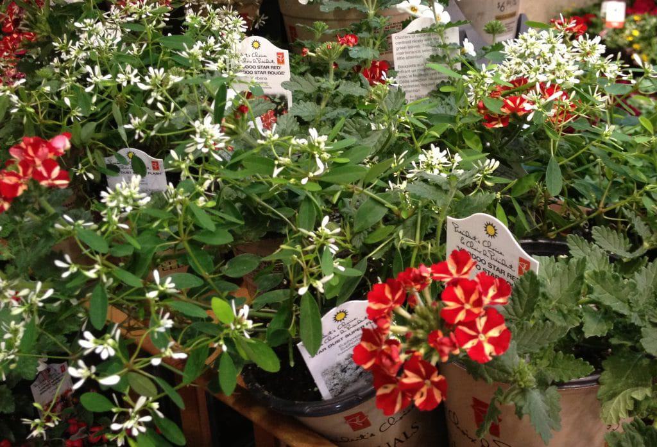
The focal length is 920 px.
- How much is the width of the plant tag with sunflower logo at pixel (339, 350)?
(A) 9.8 cm (B) 17.9 cm (C) 5.4 cm
- (C)
- How much is the width of the red verbena flower at pixel (484, 336)?
(A) 5.5 cm (B) 11.3 cm (C) 2.7 cm (D) 1.3 cm
- (C)
- Straight-line distance, the pot rim at pixel (561, 386) to the plant tag with sunflower logo at pixel (339, 350)?
(A) 3.5 cm (B) 7.2 cm (C) 1.7 cm (D) 14.9 cm
- (D)
- How far is the pot rim at pixel (561, 386) from where the picture was taken?
(A) 37.0 cm (B) 56.2 cm
- (B)
